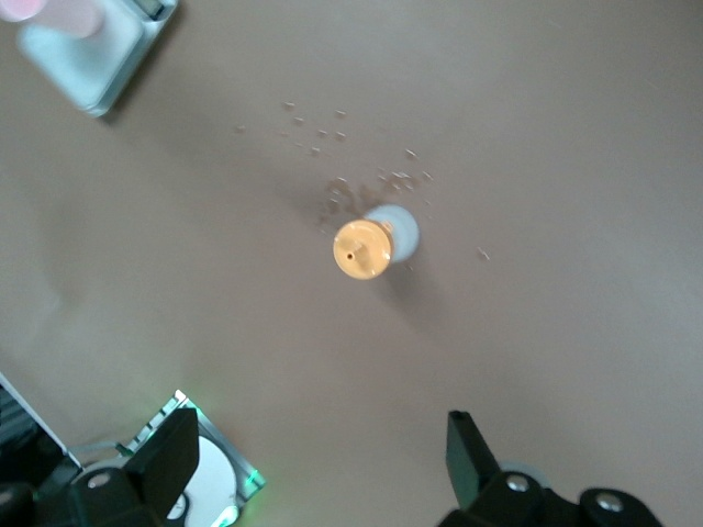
Measured from the camera, the bottle at column 367, row 247 is 14.8 inches away.
Measured from the camera, point column 558, row 324 is 19.7 inches away.
Measured from the camera, point column 264, row 118 is 21.5 inches away.
